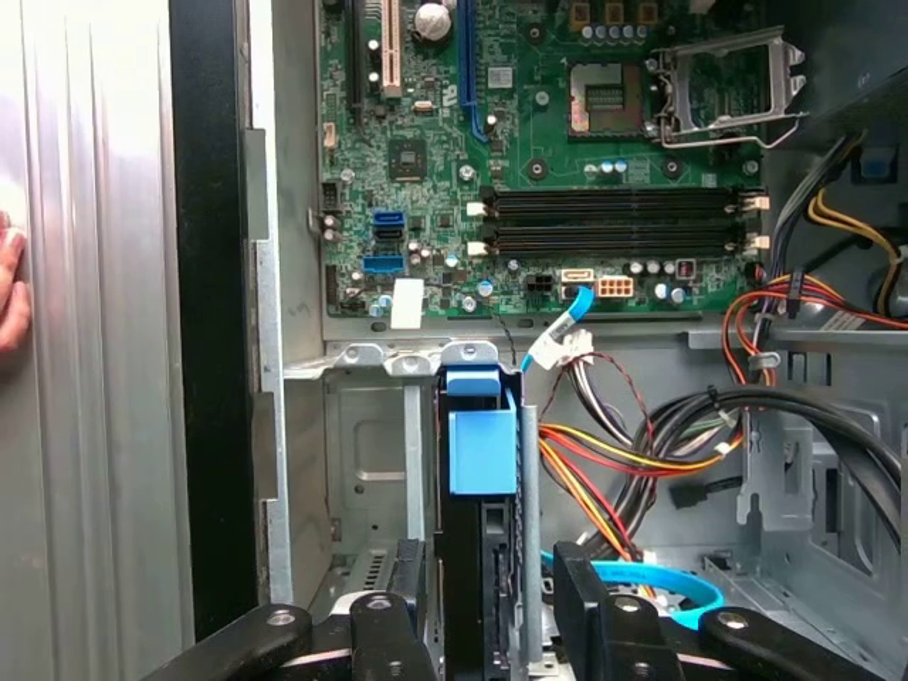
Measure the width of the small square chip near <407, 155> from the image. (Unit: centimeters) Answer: 2.0
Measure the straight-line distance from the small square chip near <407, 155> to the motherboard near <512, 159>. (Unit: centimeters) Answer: 5.8
